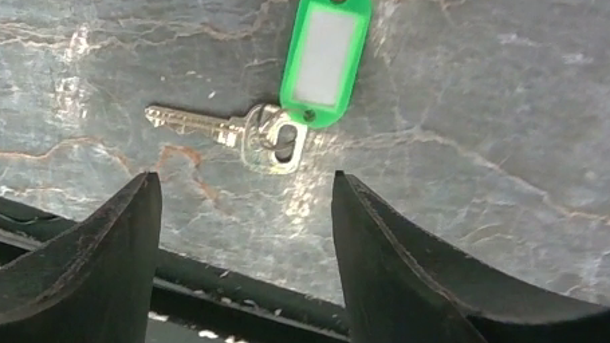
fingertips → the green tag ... 0.059 m
